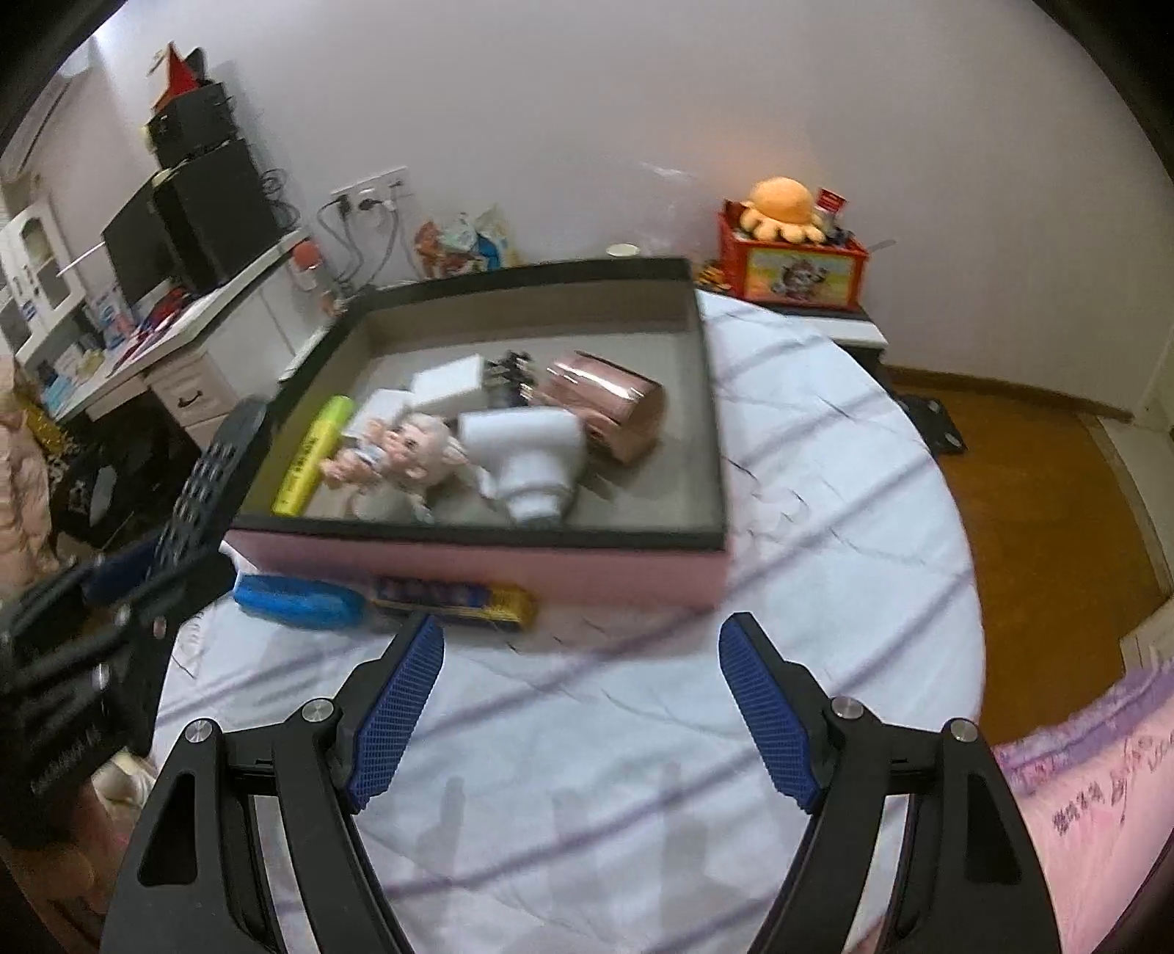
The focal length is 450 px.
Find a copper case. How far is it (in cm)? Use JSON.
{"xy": [606, 404], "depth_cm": 21.7}
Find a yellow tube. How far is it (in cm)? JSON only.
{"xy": [311, 454], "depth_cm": 27.3}
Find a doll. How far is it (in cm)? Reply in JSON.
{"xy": [411, 450], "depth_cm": 22.6}
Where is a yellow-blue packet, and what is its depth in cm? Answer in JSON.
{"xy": [456, 599], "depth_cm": 19.5}
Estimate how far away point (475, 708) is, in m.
0.180
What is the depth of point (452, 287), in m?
0.321
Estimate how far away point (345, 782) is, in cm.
5.8
